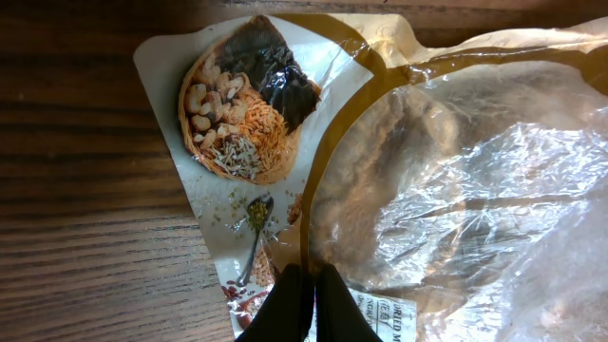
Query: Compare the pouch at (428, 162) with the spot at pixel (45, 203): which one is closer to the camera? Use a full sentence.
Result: Of the pouch at (428, 162) and the spot at pixel (45, 203), the camera is closer to the spot at pixel (45, 203).
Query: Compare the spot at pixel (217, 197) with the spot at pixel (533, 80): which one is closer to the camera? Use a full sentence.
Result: Of the spot at pixel (217, 197) and the spot at pixel (533, 80), the camera is closer to the spot at pixel (217, 197).
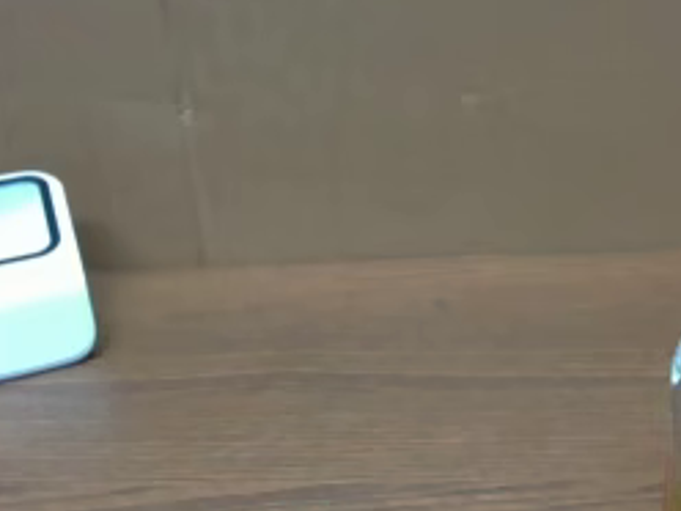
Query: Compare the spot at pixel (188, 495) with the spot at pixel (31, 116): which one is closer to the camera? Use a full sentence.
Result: Of the spot at pixel (188, 495) and the spot at pixel (31, 116), the camera is closer to the spot at pixel (188, 495).
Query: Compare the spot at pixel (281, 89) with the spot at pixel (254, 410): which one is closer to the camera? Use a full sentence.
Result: Of the spot at pixel (281, 89) and the spot at pixel (254, 410), the camera is closer to the spot at pixel (254, 410).
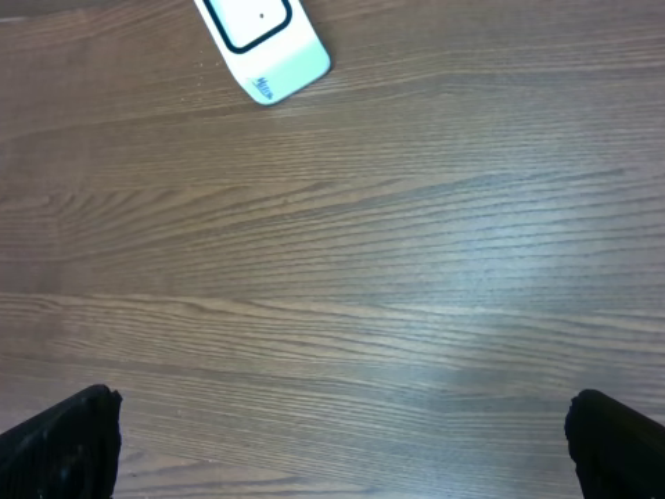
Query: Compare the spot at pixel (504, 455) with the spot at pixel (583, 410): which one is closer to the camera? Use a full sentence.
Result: Of the spot at pixel (504, 455) and the spot at pixel (583, 410), the camera is closer to the spot at pixel (583, 410).
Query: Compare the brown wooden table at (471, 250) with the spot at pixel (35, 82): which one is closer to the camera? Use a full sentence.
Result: Of the brown wooden table at (471, 250) and the spot at pixel (35, 82), the camera is closer to the brown wooden table at (471, 250).
